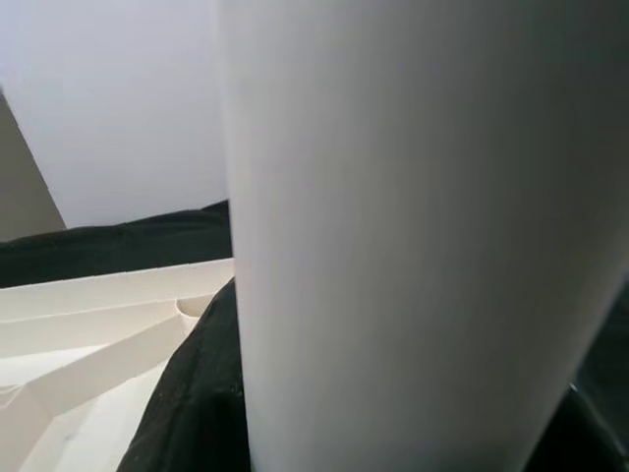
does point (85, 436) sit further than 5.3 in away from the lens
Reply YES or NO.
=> YES
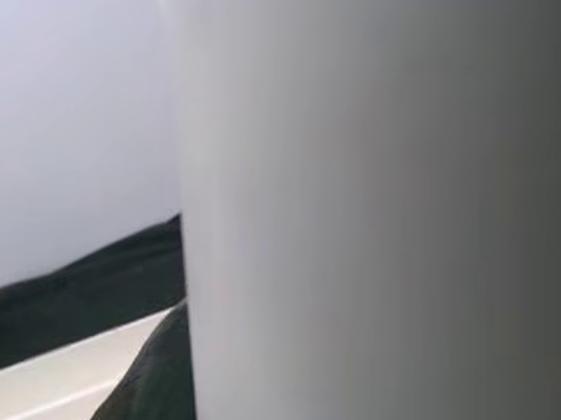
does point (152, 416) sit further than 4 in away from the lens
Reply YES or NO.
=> NO
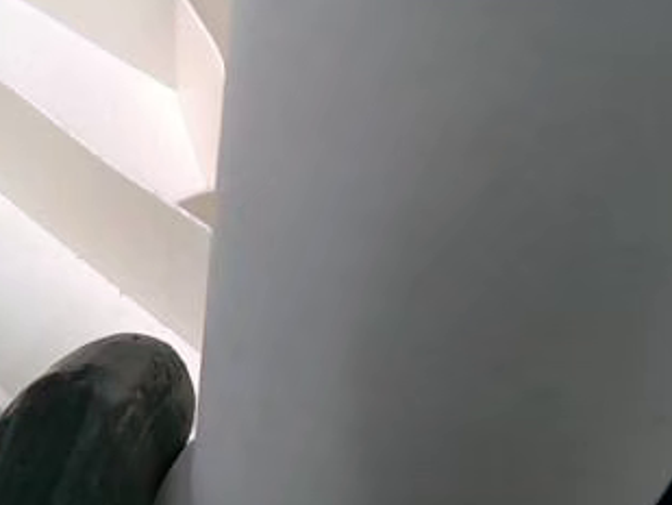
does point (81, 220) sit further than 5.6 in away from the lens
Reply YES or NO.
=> YES
